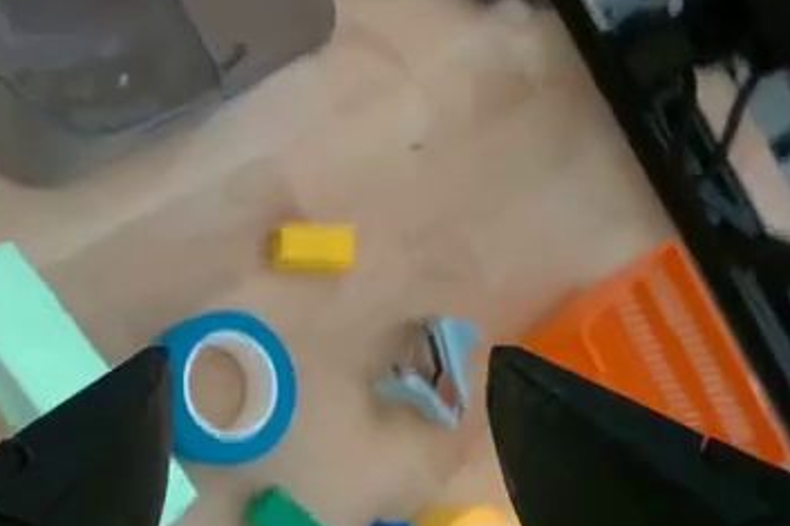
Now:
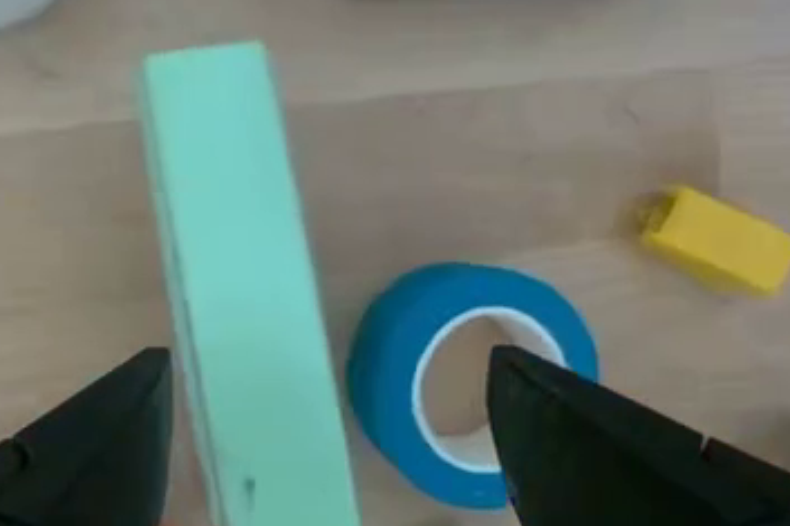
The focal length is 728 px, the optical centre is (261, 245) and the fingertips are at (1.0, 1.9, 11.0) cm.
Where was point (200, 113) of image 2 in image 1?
out of view
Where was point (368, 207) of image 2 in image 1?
[114, 310]
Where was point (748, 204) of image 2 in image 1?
[325, 217]
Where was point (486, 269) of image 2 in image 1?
[199, 316]
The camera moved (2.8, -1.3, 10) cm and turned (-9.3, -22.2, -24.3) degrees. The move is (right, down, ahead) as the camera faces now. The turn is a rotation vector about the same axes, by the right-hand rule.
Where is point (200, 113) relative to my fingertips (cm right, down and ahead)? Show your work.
In image 1: out of view, so can't triangulate
Depth ≈ 15.8 cm
Right of the camera = (x − centre x) × depth / focal length = (200 − 261) × 15.8 / 728 = -1.3 cm
Down from the camera = (y − centre y) × depth / focal length = (113 − 245) × 15.8 / 728 = -2.9 cm
Offset = (right, down, depth) − fingertips = (-1.3, -2.9, 15.8) − (1.0, 1.9, 11.0) = (-2.3, -4.8, 4.8) cm
Between the fingers? no
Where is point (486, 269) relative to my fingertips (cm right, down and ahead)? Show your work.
In image 1: (199, 316)
Lens distortion: small
With the camera's turn undone = (199, 316) rotated by (9.3, 22.2, 24.3) degrees = (480, 228)
Shift in y = 228 − 269 = -41 px
Pixels from centre = 228 − 245 = -17 px
Depth = (focal length × move down − pixels from centre × move ahead) / shift = (728 × (-1.3) − (-17) × 10) / (-41) = (-946.4 − (-170)) / (-41) = -776.4 / (-41) = 18.9 cm
Right of the camera = (x − centre x) × depth / focal length = (486 − 261) × 18.9 / 728 = 5.8 cm
Down from the camera = (y − centre y) × depth / focal length = (269 − 245) × 18.9 / 728 = 0.6 cm
Offset = (right, down, depth) − fingertips = (5.8, 0.6, 18.9) − (1.0, 1.9, 11.0) = (4.8, -1.3, 7.9) cm
Between the fingers? no
